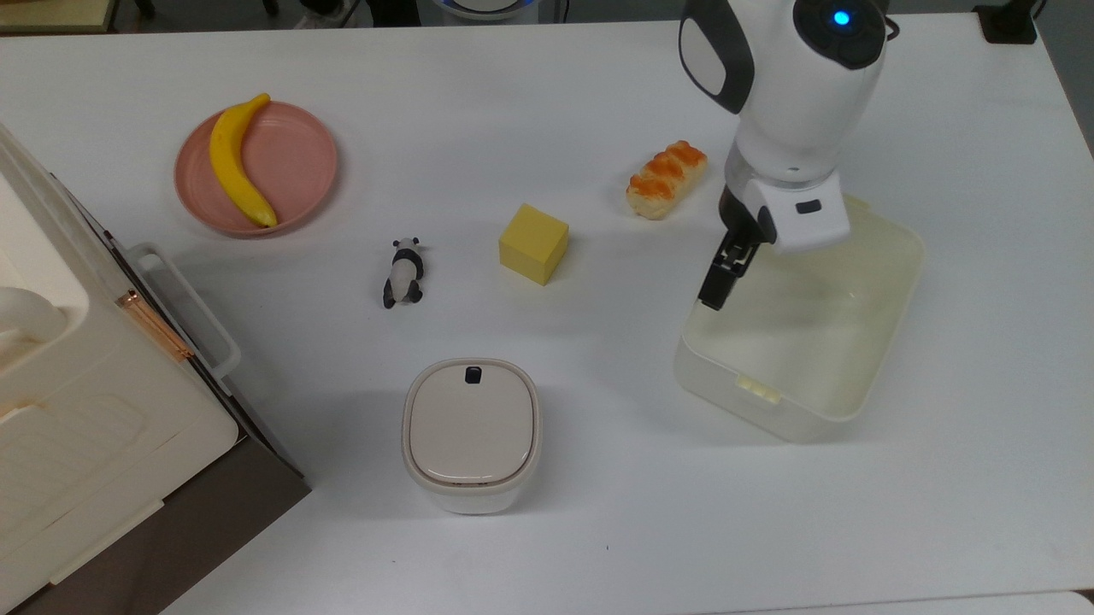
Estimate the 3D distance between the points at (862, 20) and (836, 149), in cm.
11.3
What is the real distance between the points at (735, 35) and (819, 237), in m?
0.18
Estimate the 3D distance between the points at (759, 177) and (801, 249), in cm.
7.1
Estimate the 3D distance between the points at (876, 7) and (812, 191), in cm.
15.7
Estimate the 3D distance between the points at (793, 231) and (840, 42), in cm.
15.9
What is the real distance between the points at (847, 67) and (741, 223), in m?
0.20
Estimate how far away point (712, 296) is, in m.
0.77
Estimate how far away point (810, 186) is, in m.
0.64
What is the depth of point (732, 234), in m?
0.73
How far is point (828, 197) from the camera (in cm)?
64.1
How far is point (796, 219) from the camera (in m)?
0.64
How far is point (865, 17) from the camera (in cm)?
53.9
